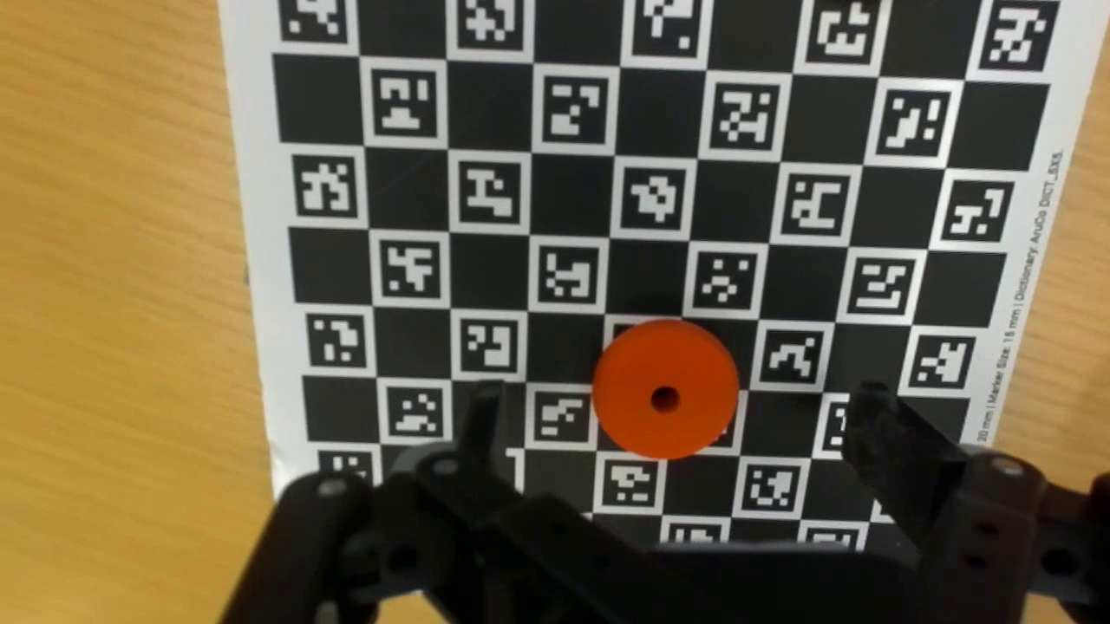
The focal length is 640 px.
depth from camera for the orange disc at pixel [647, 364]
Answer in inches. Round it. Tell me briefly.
Looking through the camera, the orange disc at pixel [647, 364] is about 6 inches away.

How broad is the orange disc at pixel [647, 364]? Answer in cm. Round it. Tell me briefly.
The breadth of the orange disc at pixel [647, 364] is about 4 centimeters.

